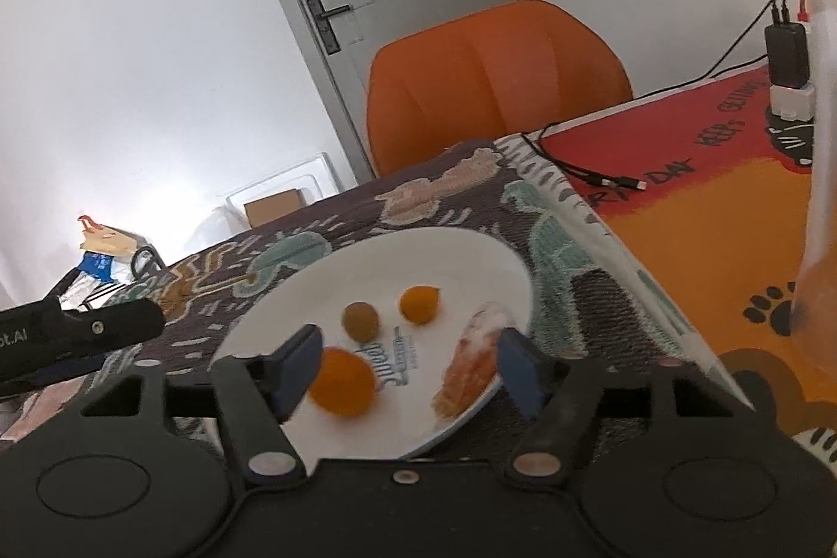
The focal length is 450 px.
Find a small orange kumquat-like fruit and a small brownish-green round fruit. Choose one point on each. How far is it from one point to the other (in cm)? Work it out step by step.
Small orange kumquat-like fruit: at (420, 303), depth ≈ 28.3 cm
Small brownish-green round fruit: at (361, 320), depth ≈ 28.6 cm
Offset in the image plane ≈ 3.9 cm
Depth offset = 28.6 - 28.3 = 0.3 cm
Total distance = sqrt(offset in the image plane^2 + depth offset^2) = sqrt(3.9^2 + 0.3^2) = 3.9 cm
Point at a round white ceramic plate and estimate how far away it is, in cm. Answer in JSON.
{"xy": [473, 251], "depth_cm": 29.1}
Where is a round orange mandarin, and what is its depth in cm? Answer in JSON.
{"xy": [343, 381], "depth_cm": 22.4}
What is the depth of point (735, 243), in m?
0.246
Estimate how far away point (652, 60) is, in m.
0.962
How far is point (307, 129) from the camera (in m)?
1.736
